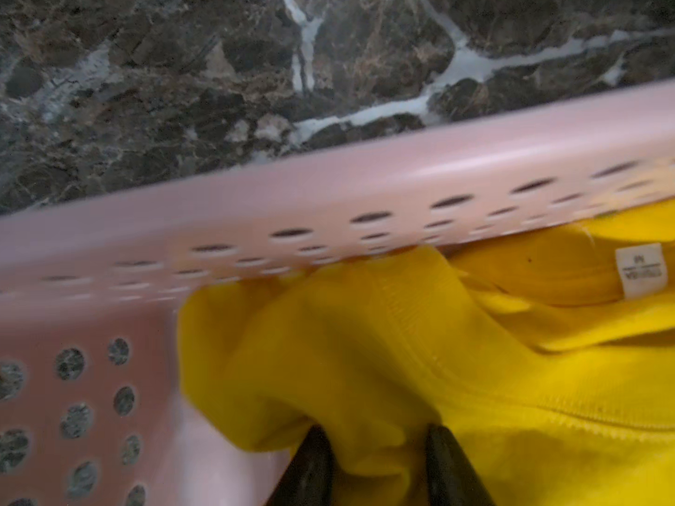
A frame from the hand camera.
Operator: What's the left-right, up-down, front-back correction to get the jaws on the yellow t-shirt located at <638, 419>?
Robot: 7.2 centimetres right, 1.2 centimetres up and 0.3 centimetres back, relative to the hand.
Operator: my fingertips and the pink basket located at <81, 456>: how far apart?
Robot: The gap is 8.2 centimetres.
